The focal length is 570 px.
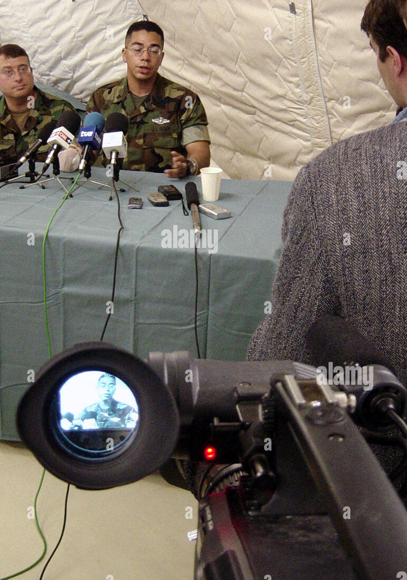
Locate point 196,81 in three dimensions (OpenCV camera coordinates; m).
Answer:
(-0.04, -1.18, 3.20)

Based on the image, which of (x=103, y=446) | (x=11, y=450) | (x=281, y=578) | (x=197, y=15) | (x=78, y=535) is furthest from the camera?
(x=197, y=15)

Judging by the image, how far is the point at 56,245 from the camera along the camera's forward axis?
1.44 meters

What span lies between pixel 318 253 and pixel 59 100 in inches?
94.8

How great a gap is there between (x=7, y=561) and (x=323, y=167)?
1.25 m

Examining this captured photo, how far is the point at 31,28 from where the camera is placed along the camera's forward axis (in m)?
3.63

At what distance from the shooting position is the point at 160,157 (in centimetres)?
256

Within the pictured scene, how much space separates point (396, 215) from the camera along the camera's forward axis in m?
0.55

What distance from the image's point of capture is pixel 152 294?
4.75 ft

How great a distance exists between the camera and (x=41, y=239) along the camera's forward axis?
4.74 ft

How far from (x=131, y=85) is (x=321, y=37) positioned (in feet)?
2.90

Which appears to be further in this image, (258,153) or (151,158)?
(258,153)

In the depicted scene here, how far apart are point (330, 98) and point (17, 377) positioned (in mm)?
1902

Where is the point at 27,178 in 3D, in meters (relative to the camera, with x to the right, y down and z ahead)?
(-0.60, -0.38, 1.92)

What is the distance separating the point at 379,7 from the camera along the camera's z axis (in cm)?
90

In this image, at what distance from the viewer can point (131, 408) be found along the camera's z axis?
0.41 meters

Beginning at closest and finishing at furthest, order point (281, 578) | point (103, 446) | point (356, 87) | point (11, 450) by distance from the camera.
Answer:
point (281, 578)
point (103, 446)
point (11, 450)
point (356, 87)

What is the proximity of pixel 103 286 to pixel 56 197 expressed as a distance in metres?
0.41

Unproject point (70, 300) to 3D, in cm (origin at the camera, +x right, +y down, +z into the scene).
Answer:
(-35, 3, 150)

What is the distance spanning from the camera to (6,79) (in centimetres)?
248

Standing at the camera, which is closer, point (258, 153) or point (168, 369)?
point (168, 369)

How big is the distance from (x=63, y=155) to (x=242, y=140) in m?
1.51

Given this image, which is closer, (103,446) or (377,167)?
(103,446)
